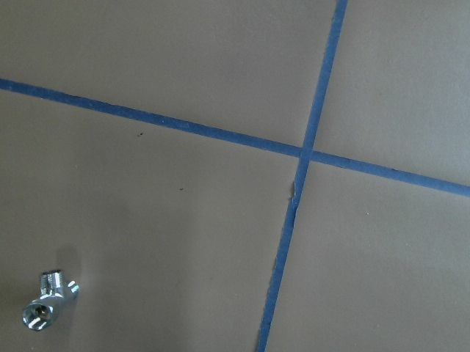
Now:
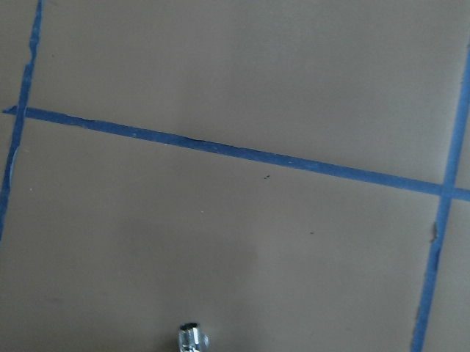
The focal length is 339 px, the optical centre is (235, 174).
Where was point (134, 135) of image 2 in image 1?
[10, 88]
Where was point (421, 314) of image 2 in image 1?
[278, 265]
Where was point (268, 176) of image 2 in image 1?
[141, 133]
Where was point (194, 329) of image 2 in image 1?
[57, 274]
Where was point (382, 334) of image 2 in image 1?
[241, 283]
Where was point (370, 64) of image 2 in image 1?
[241, 31]
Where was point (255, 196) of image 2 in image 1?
[128, 152]
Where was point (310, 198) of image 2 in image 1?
[180, 156]
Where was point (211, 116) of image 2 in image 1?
[87, 73]
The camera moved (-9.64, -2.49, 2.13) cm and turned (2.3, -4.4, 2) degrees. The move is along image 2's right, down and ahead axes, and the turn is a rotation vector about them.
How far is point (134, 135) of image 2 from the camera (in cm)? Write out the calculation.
Same point in image 1: (10, 88)
Lens distortion: small
With the camera's turn undone = (10, 88) rotated by (-2.3, 4.4, -2) degrees = (45, 113)
Parallax in x = 45 - 134 = -89 px
Pixels from centre = 45 - 235 = -190 px
Depth = (focal length · move right - pixels from centre · move ahead) / parallax = (339 · (-9.64) - (-190) · 2.13) / (-89) = (-3267.96 - (-404.7)) / (-89) = -2863.26 / (-89) = 32.2 cm
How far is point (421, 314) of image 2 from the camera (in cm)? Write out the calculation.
Same point in image 1: (278, 265)
Lens distortion: small
With the camera's turn undone = (278, 265) rotated by (-2.3, 4.4, -2) degrees = (309, 279)
Parallax in x = 309 - 421 = -112 px
Pixels from centre = 309 - 235 = 74 px
Depth = (focal length · move right - pixels from centre · move ahead) / parallax = (339 · (-9.64) - 74 · 2.13) / (-112) = (-3267.96 - 157.62) / (-112) = -3425.58 / (-112) = 30.6 cm
